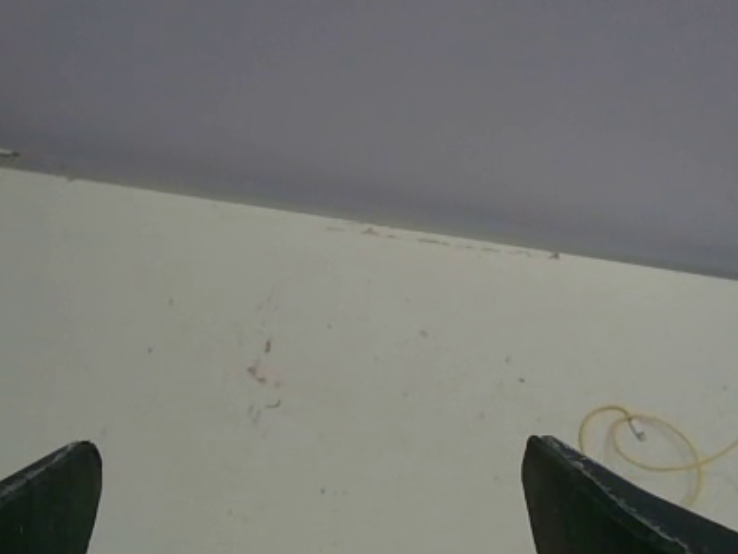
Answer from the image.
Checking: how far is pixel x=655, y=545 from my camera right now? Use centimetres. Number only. 8.6
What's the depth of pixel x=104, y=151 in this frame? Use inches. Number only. 31.5
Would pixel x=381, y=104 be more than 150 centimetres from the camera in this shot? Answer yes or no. No.
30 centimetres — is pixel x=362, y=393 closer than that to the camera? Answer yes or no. No.
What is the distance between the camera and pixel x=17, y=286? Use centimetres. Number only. 65.2
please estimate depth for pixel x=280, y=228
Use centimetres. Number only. 79.6
